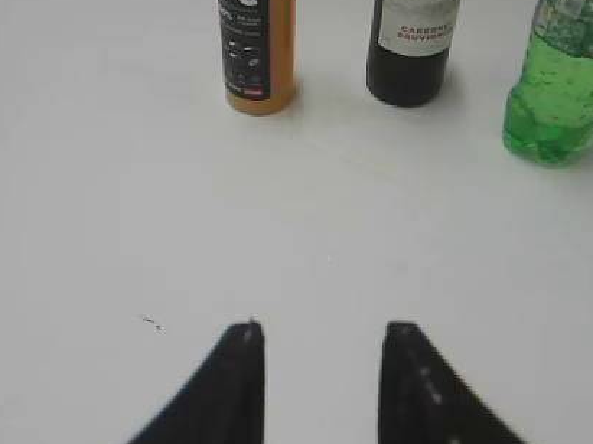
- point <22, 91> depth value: 535 millimeters.
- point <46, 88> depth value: 539 millimeters.
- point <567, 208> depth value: 482 millimeters.
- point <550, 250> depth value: 457 millimeters.
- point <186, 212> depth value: 464 millimeters.
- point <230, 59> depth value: 501 millimeters.
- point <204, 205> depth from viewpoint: 469 millimeters.
